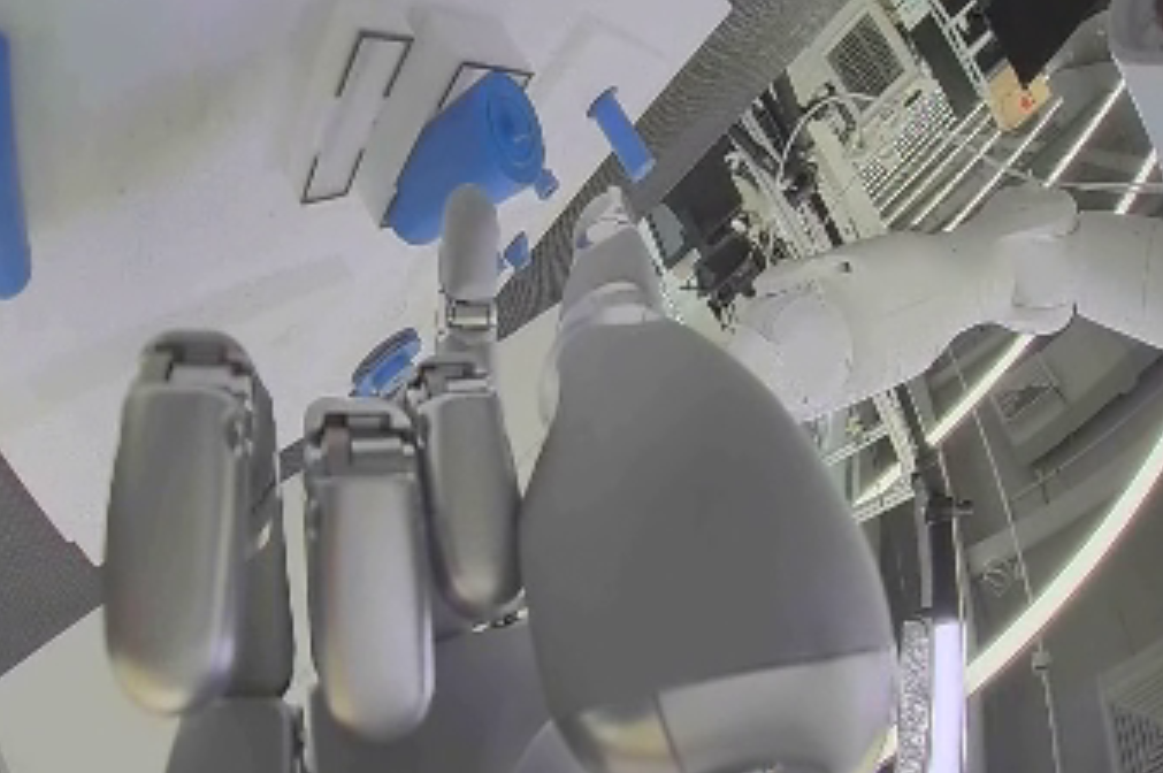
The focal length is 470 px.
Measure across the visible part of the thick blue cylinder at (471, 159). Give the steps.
Actual span ≈ 6.5 cm
Edges: (390, 225), (533, 111)
Apparent span = √((533 - 390)² + (225 - 111)²) = 183 px
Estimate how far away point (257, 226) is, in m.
0.146
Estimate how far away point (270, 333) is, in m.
0.207
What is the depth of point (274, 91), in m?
0.110
